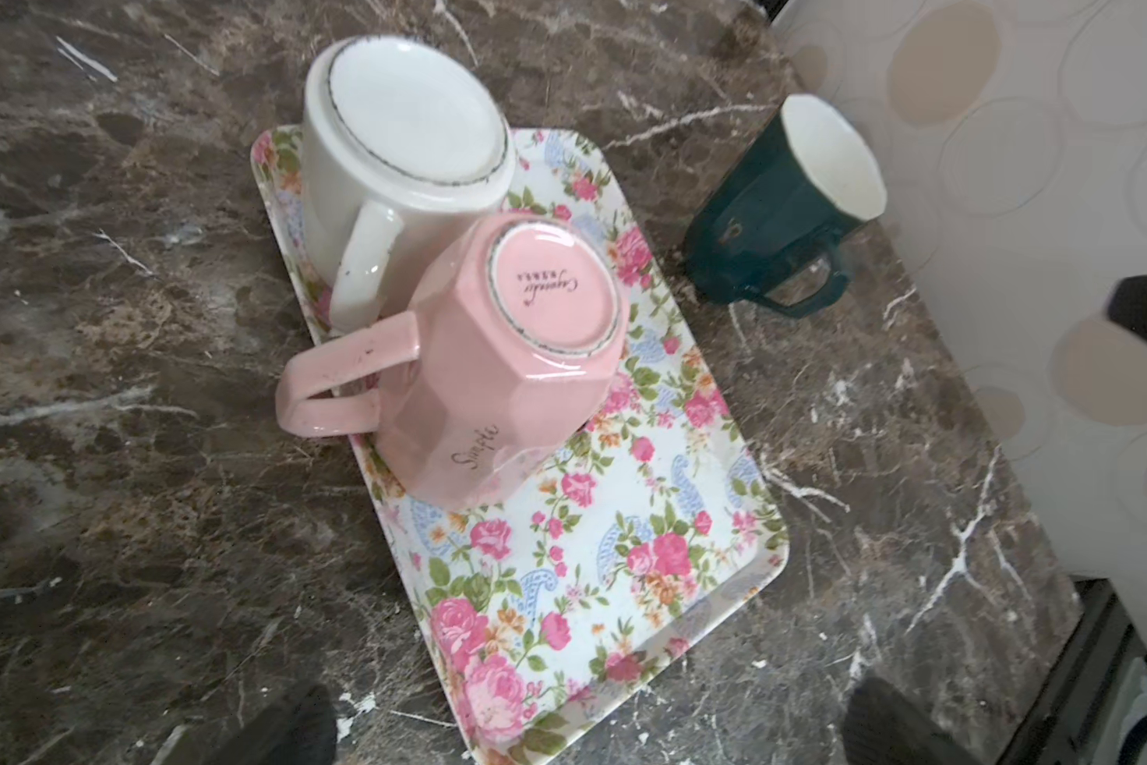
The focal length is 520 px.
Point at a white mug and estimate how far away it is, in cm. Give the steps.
Position in the image: (409, 158)
Edge pixels: (303, 185), (511, 180)
Apparent size = sqrt((511 - 303)^2 + (185 - 180)^2) = 208 px
Actual size ≈ 8.4 cm
Distance from the camera = focal length * actual size / apparent size = 520 * 8.4 / 208 = 21.0 cm
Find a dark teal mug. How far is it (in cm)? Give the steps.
Position in the image: (804, 188)
Edge pixels: (729, 172), (843, 260)
Apparent size = sqrt((843 - 729)^2 + (260 - 172)^2) = 144 px
Actual size ≈ 8.5 cm
Distance from the camera = focal length * actual size / apparent size = 520 * 8.5 / 144 = 30.7 cm
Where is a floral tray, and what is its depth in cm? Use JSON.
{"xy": [565, 587], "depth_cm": 25.5}
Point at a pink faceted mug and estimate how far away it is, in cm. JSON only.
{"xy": [497, 357], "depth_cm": 15.4}
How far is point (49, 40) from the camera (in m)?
0.23
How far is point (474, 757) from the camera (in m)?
0.20
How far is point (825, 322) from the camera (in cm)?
44.8
